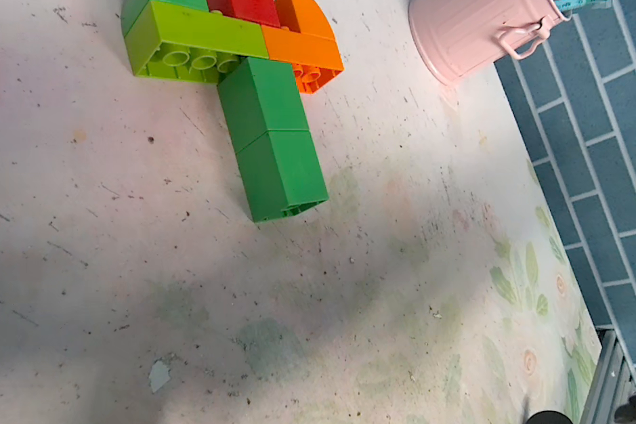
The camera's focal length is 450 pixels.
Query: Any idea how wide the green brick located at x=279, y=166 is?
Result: That'd be about 4.4 centimeters.
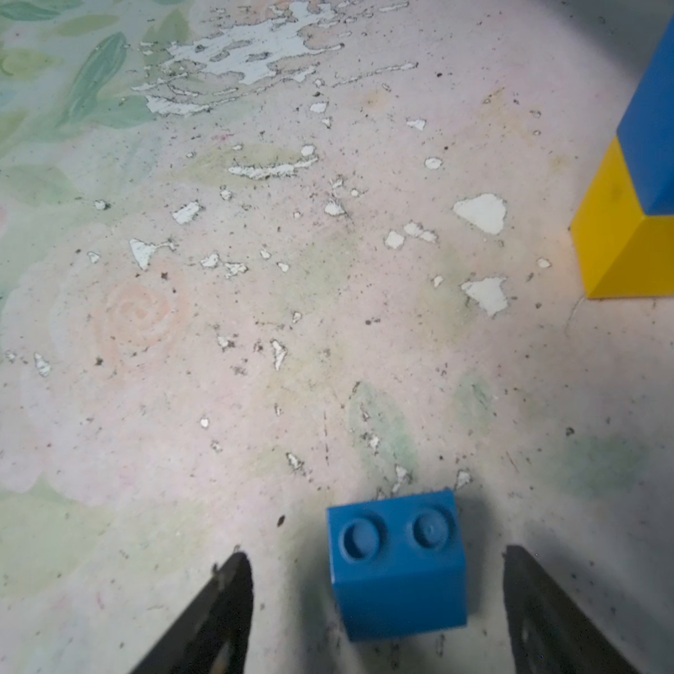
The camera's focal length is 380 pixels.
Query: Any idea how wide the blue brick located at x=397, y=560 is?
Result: That'd be about 3.1 centimeters.
